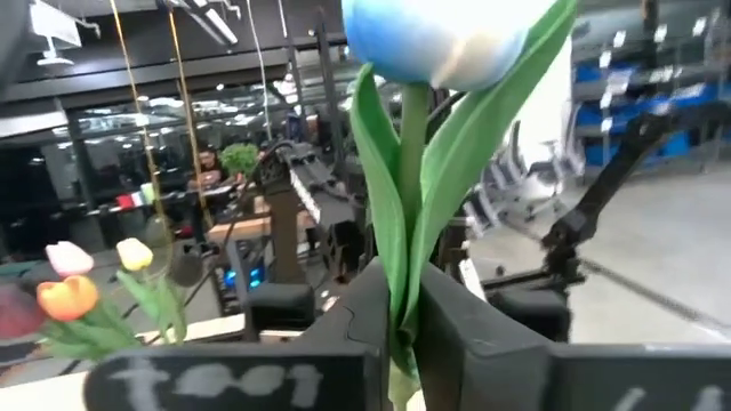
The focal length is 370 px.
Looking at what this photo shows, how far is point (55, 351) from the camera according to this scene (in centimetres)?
36.4

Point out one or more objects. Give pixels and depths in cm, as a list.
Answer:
- bloom (439, 41): 7.4 cm

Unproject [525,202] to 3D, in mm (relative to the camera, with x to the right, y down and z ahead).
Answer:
(1600, -64, 3735)

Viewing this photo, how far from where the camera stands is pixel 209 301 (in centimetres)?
281.0

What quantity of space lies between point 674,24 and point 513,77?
236.24 inches

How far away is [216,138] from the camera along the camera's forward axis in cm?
425.9

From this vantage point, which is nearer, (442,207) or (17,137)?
(442,207)

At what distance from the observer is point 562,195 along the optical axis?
379.0 centimetres

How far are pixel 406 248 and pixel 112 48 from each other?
16.944 feet

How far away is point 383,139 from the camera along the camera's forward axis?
87 mm

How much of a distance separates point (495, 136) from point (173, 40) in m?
4.948

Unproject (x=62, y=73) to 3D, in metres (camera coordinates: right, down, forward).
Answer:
(-3.330, -1.475, 3.986)

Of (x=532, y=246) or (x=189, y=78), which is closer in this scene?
(x=532, y=246)

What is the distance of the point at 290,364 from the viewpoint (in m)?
0.035

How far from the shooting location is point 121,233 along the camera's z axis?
13.232ft

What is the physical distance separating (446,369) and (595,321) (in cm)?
257.4

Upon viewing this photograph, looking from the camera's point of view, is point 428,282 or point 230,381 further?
point 428,282

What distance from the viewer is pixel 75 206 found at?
4.089 m
